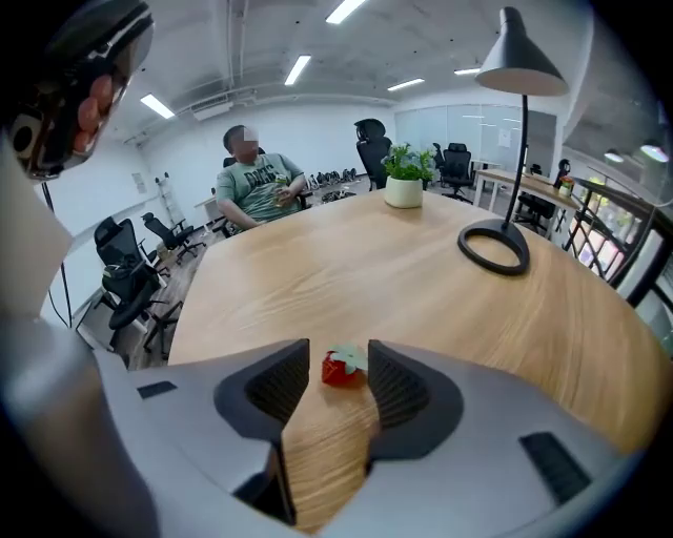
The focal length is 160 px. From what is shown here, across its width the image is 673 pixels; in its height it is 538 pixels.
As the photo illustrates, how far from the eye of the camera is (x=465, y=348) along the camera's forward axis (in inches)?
4.91

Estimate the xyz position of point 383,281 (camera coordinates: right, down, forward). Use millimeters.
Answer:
(63, 23, 218)

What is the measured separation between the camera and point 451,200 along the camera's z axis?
0.441 meters

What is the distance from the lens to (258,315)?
0.197m

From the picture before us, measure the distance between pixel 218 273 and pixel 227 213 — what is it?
2.071 ft

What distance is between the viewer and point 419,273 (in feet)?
0.715

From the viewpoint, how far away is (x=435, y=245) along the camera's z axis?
265 mm

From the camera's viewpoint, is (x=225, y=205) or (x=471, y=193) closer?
(x=225, y=205)

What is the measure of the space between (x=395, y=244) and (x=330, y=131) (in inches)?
222.11

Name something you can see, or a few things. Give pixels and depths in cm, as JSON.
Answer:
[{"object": "seated person", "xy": [259, 180], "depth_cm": 83.4}]

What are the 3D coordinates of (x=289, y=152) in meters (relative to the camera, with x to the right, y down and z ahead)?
(-1.438, -3.304, 3.949)

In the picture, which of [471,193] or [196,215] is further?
[196,215]

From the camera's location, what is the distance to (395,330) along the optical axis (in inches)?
6.22

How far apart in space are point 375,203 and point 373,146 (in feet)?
2.970

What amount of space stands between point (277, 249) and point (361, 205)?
298 mm

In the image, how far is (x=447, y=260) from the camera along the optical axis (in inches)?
9.05

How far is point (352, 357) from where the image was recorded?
125mm

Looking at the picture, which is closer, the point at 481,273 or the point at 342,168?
the point at 481,273
